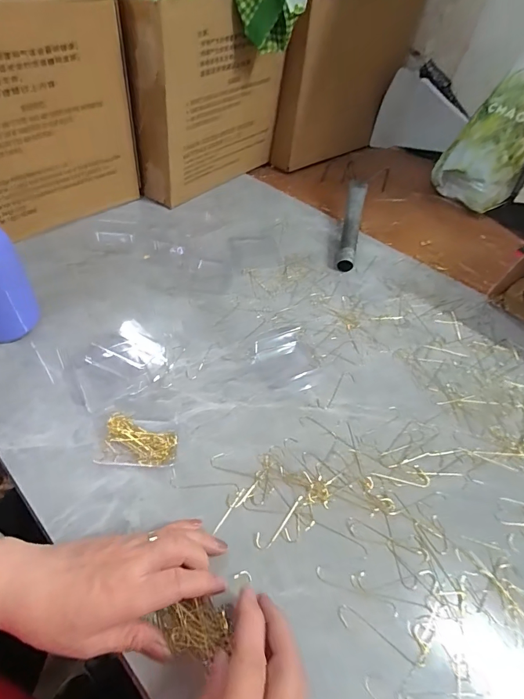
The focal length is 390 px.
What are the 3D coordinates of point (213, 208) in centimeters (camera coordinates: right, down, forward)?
(-9.3, -24.7, 67.5)

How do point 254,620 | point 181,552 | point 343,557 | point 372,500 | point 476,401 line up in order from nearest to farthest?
point 254,620, point 181,552, point 343,557, point 372,500, point 476,401

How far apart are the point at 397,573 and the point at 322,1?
804 millimetres

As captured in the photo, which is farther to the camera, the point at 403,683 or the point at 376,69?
the point at 376,69

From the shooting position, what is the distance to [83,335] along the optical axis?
0.445m

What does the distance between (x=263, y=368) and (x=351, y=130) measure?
698 millimetres

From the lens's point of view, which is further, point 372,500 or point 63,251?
point 63,251

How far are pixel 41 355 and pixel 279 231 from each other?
1.385ft

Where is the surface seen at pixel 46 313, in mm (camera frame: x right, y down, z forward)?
(-281, -46, 465)

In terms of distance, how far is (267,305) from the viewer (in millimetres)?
526

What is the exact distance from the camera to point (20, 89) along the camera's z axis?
450mm

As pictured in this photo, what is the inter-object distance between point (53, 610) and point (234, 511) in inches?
6.02

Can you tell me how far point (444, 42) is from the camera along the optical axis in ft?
2.819

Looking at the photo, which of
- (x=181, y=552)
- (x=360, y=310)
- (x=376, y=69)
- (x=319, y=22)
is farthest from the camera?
(x=376, y=69)

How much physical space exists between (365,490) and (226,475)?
129 mm

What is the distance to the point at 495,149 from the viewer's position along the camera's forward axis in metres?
0.728

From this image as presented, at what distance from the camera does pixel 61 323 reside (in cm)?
45.7

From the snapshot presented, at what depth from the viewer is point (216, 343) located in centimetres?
46.9

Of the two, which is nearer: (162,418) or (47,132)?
(162,418)

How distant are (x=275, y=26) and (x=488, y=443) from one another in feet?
2.005

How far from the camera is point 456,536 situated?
362 mm

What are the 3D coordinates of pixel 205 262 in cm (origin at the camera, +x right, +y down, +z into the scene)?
(-9.3, -13.0, 57.4)

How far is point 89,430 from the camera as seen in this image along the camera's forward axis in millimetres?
365
